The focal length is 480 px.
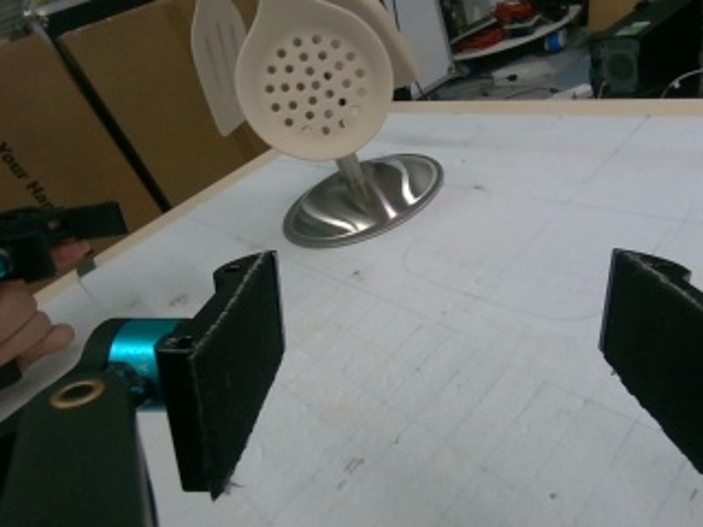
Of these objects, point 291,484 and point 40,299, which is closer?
point 291,484

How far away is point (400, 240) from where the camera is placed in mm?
341

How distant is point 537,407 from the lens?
0.640 ft

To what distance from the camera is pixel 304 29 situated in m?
0.322

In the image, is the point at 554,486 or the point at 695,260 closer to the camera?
the point at 554,486

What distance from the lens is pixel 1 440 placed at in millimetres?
68

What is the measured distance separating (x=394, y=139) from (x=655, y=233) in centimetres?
31.1

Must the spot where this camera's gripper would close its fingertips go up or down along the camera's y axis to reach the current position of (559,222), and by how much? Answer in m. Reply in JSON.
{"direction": "up", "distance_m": 0.032}

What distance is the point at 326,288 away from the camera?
0.329 m

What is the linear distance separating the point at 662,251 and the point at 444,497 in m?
0.168

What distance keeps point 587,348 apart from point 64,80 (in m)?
1.893

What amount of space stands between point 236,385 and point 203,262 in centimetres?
37.3

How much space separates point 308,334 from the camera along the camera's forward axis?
0.295m

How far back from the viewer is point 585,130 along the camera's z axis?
0.371m

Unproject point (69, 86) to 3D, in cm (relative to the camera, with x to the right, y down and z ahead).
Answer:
(-92.9, -58.7, 165.7)

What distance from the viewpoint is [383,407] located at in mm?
227

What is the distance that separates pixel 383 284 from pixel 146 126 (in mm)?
1752

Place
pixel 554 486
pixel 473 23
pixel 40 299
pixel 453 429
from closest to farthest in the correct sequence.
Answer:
pixel 554 486 < pixel 453 429 < pixel 40 299 < pixel 473 23

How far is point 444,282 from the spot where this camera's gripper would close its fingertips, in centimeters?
17.9

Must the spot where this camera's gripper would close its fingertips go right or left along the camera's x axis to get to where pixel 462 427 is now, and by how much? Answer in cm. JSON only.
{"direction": "right", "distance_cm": 2.9}

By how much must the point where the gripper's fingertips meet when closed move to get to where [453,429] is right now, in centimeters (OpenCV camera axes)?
(2.5, 6.5, 9.2)

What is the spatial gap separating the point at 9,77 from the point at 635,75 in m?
1.939

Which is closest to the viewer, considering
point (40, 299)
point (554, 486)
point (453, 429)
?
point (554, 486)

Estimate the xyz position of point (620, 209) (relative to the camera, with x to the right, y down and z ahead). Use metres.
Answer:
(0.163, -0.033, 0.275)

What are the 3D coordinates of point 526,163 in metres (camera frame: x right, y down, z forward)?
(0.137, -0.079, 0.364)

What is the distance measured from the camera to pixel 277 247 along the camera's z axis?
407 mm

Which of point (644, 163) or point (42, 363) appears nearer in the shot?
point (644, 163)
